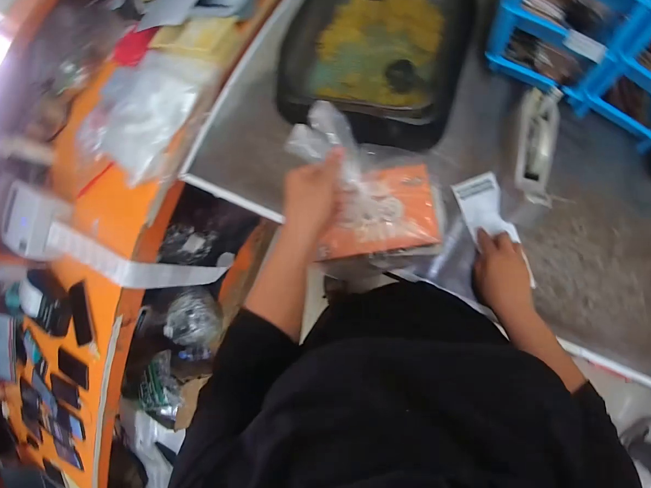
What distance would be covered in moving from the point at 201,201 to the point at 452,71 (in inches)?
38.85

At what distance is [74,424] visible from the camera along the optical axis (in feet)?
2.20

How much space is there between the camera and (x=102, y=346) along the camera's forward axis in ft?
2.25

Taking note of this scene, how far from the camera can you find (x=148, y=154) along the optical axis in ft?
2.13

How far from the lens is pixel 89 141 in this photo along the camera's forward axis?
70.7cm

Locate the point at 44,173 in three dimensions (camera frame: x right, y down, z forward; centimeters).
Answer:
(-84.9, -20.8, 73.4)

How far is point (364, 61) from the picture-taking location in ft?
1.80

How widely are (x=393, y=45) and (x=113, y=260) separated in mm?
757

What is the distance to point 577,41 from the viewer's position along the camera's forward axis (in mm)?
324

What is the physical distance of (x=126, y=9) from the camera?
701 mm

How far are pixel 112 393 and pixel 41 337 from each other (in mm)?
307

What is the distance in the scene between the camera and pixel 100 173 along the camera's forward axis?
0.71m

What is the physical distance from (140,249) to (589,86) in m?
0.99

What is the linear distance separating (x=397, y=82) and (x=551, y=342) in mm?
485

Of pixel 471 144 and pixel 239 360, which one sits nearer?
pixel 239 360

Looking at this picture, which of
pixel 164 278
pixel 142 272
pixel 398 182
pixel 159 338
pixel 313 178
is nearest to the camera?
pixel 313 178

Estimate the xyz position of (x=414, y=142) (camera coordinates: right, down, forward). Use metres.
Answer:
(0.148, -0.171, 0.536)

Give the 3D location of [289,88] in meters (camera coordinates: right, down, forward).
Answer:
(-0.067, -0.274, 0.548)

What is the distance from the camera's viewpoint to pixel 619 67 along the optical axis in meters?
0.33

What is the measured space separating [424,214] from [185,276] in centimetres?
72.9

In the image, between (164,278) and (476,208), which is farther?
(164,278)

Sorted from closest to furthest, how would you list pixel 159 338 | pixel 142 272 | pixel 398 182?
pixel 398 182, pixel 142 272, pixel 159 338

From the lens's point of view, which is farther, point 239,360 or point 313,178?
point 313,178
